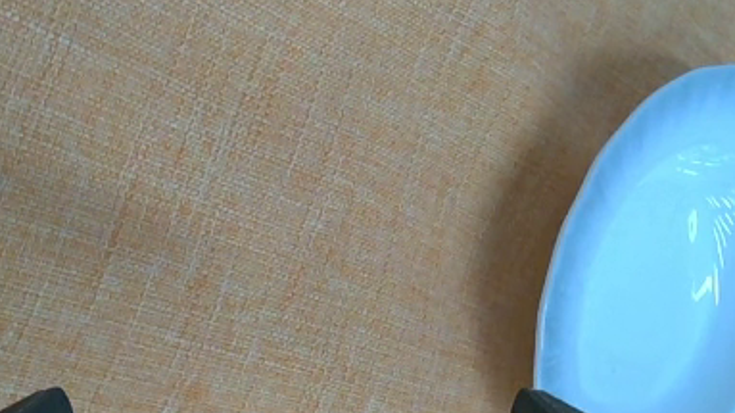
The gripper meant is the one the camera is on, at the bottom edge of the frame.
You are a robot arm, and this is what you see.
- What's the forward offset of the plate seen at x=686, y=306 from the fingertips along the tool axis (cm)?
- about 15.0 cm
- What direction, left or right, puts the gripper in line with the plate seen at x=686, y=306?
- right
